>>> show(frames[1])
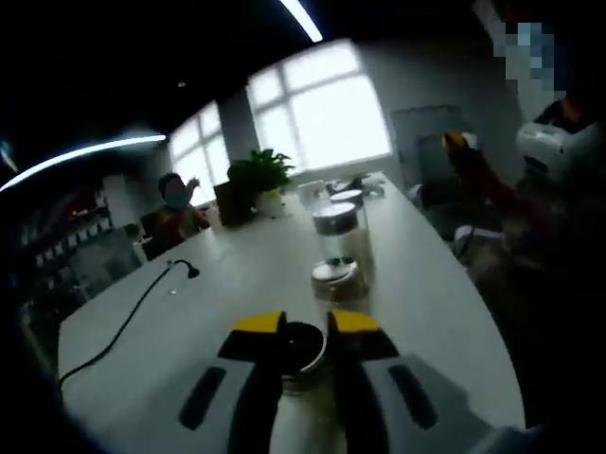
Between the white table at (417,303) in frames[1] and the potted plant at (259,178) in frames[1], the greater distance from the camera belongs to the potted plant.
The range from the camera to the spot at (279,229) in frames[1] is 72.9 centimeters.
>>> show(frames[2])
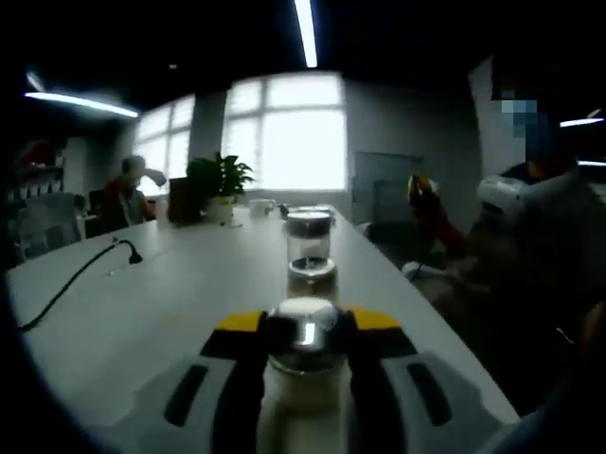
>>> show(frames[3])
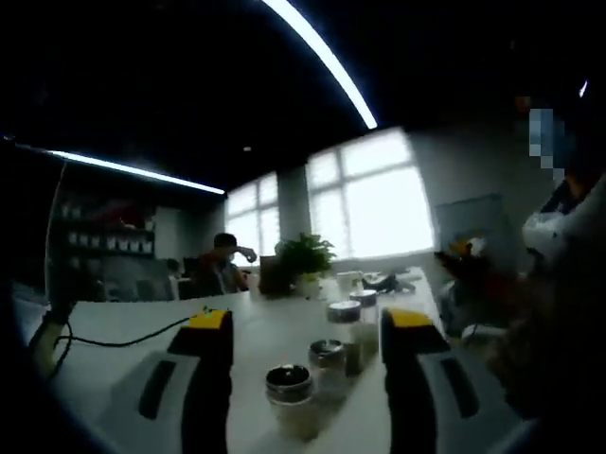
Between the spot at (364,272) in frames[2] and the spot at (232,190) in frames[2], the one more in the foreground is the spot at (364,272) in frames[2].
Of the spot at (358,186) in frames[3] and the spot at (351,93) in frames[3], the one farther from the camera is the spot at (358,186) in frames[3].
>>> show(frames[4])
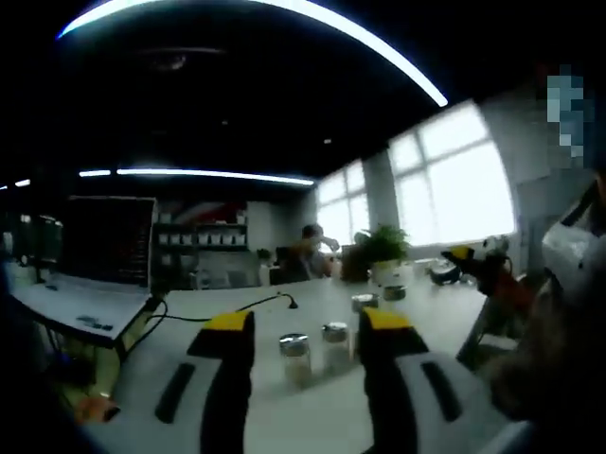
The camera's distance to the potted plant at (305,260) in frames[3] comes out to 114.4 centimeters.
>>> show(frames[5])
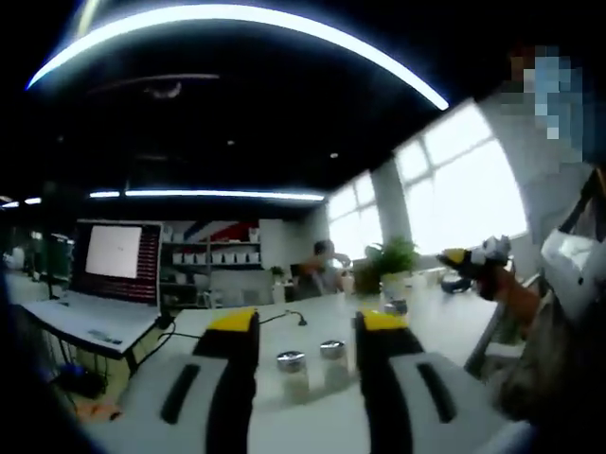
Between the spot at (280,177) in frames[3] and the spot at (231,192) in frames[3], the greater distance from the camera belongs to the spot at (231,192) in frames[3].
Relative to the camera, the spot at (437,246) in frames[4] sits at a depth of 224.2 centimeters.
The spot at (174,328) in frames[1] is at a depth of 25.1 centimeters.
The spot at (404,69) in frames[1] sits 172.2 centimeters from the camera.
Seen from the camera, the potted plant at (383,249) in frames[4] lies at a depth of 113.5 centimeters.
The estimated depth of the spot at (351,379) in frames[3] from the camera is 23.0 centimeters.
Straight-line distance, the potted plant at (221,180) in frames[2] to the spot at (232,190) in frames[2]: 8.6 centimeters.
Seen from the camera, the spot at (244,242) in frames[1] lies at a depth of 67.1 centimeters.
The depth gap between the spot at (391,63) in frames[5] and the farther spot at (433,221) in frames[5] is 117.4 centimeters.
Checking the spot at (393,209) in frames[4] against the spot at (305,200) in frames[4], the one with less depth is the spot at (393,209) in frames[4].
